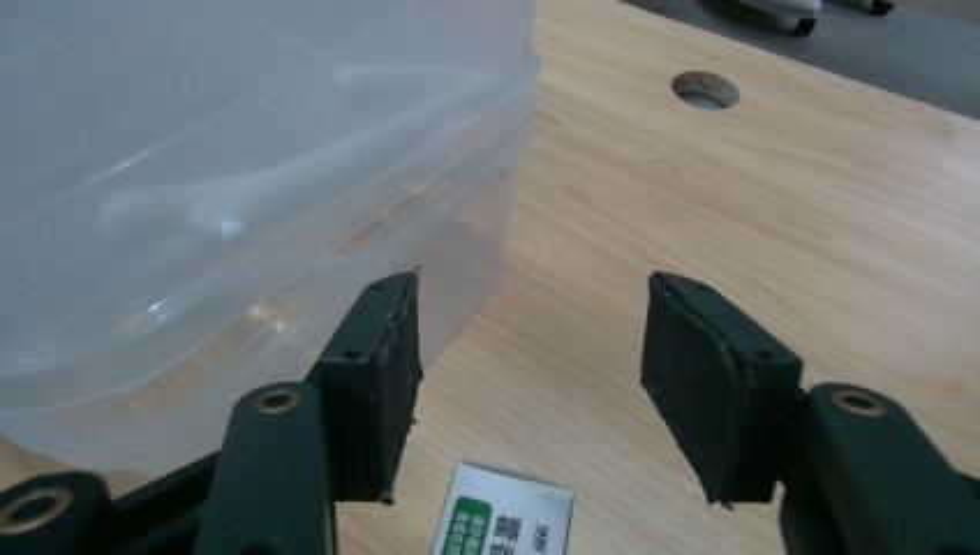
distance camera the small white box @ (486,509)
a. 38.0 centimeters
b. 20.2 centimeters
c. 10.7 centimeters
c
